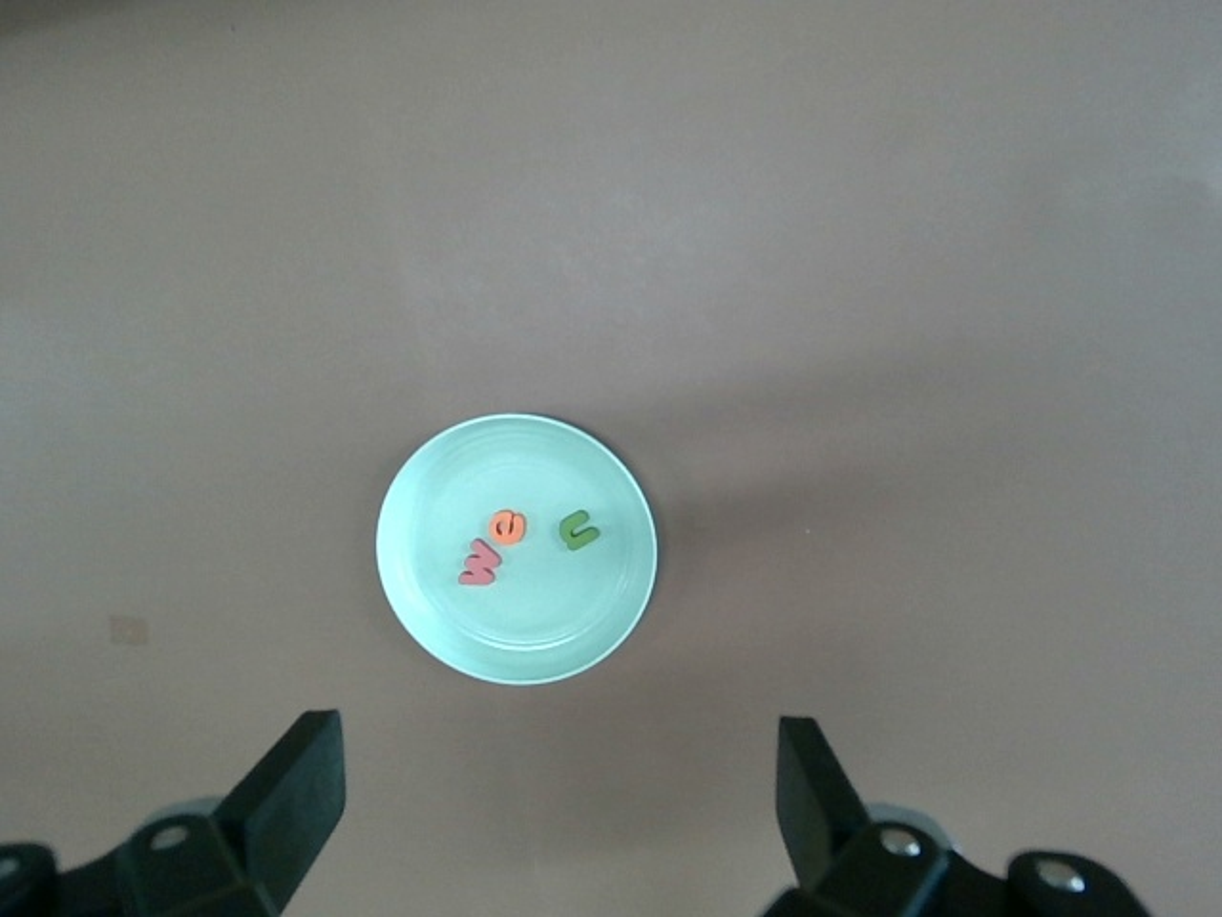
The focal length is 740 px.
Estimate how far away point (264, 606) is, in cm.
56.3
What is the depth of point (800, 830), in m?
0.128
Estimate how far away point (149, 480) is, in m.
0.549
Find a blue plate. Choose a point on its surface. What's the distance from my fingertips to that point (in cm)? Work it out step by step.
Where the fingertips would meet: pixel (567, 730), depth ≈ 16.4 cm
Blue plate: pixel (510, 610), depth ≈ 54.9 cm
Ahead = object depth - fingertip depth = 54.9 - 16.4 = 38.5 cm
Right of the fingertips ≈ -6.7 cm
Down from the fingertips ≈ 5.1 cm
Straight-line distance = √(ahead² + right² + down²) = √(38.5² + (-6.7)² + 5.1²) = 39.4 cm
